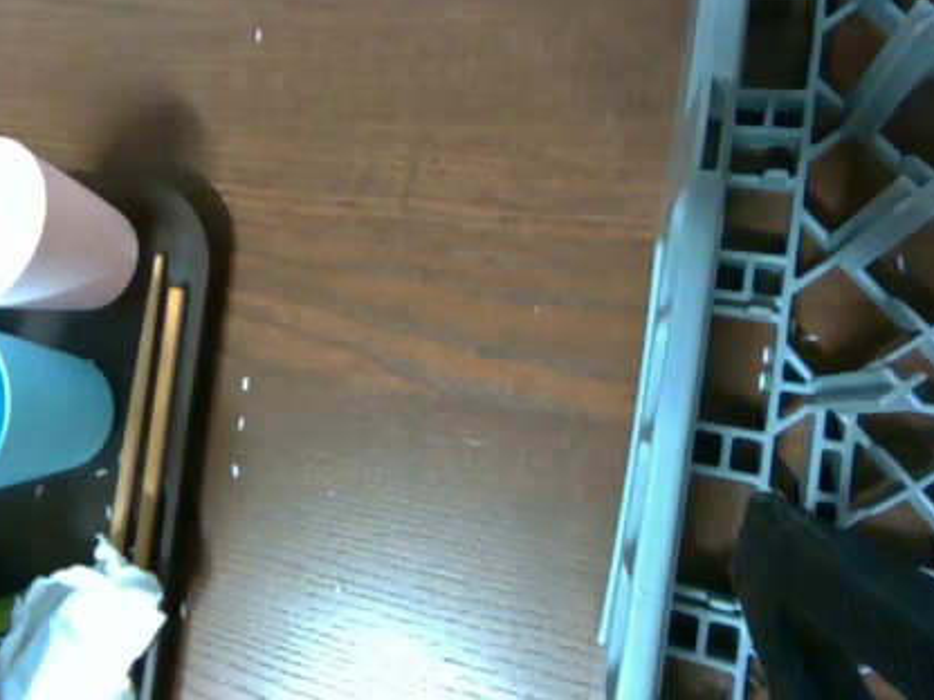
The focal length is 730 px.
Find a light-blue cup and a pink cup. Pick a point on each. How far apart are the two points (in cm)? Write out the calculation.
Light-blue cup: at (16, 411), depth: about 30.3 cm
Pink cup: at (25, 243), depth: about 31.2 cm
Gap in the image plane: about 7.1 cm
Depth gap = 31.2 - 30.3 = 0.9 cm
Distance = sqrt(gap in the image plane^2 + depth gap^2) = sqrt(7.1^2 + 0.9^2) = 7.2 cm
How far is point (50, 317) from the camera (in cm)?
40.1
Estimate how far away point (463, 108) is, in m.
0.35
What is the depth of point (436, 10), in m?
0.36
